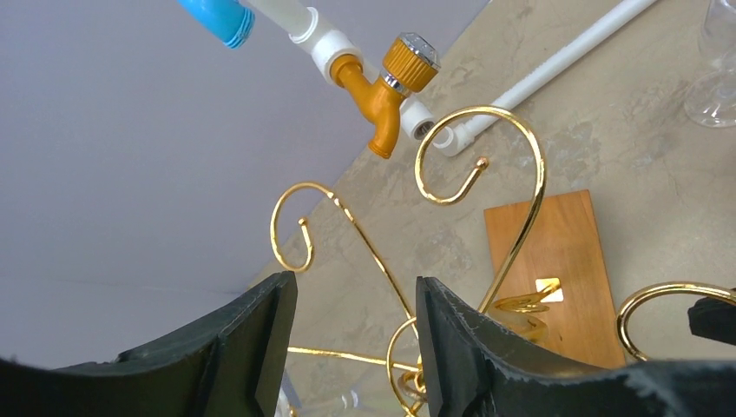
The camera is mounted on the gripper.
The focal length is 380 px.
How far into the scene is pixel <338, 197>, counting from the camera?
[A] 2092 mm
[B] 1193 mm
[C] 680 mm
C
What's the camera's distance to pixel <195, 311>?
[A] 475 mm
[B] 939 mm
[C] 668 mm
C
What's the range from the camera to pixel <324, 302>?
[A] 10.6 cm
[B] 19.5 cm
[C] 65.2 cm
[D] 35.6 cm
C
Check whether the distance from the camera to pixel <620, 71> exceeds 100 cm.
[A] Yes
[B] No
B
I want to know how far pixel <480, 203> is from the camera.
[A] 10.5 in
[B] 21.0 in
B
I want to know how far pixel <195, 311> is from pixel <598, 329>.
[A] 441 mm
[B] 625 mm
B
